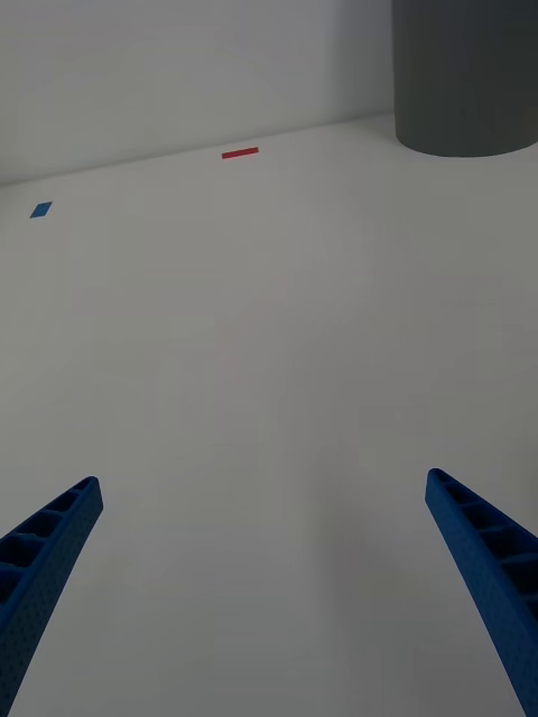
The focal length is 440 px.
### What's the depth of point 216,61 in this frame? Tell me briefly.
Roughly 51.3 centimeters from the viewpoint.

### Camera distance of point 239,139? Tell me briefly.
Somewhere near 57.2 centimeters.

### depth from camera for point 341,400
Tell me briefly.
Around 25.1 centimeters.

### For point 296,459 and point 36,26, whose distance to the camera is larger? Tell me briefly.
point 36,26

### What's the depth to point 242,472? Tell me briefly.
22.8 centimeters from the camera.

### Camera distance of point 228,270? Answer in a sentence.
I'd estimate 36.4 centimeters.

